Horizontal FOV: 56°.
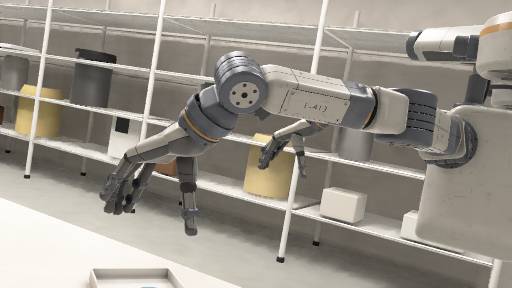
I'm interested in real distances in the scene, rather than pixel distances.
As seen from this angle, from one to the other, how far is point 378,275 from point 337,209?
0.78 meters

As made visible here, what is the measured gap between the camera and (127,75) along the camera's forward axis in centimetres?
606.4

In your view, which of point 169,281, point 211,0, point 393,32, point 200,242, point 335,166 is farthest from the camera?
point 211,0

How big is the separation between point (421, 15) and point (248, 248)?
8.950 ft

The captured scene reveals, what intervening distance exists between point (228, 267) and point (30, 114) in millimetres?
3620

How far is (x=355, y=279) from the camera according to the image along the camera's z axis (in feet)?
13.02

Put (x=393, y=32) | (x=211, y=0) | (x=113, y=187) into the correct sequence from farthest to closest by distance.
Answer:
(x=211, y=0) > (x=393, y=32) > (x=113, y=187)

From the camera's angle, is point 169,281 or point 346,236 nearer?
point 169,281

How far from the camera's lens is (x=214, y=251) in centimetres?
407.7

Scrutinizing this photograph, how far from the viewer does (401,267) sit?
14.986 ft

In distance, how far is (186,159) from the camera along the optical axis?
2.071ft

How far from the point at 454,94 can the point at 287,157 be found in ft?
5.39

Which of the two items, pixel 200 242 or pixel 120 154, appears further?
pixel 120 154

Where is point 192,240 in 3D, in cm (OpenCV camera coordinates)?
(-56.5, 85.9, 428.8)

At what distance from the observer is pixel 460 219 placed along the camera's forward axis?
95.7 cm

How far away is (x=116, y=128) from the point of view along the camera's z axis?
5.24m

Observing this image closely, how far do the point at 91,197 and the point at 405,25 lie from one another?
12.205 ft

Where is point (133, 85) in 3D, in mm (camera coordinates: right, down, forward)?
(-1593, -761, 6265)

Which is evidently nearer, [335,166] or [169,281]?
[169,281]

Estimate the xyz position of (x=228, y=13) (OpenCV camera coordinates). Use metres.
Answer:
(-0.320, -1.518, 5.603)

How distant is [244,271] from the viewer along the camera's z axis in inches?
145.78

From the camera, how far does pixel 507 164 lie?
3.018ft

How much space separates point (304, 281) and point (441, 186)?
9.504ft
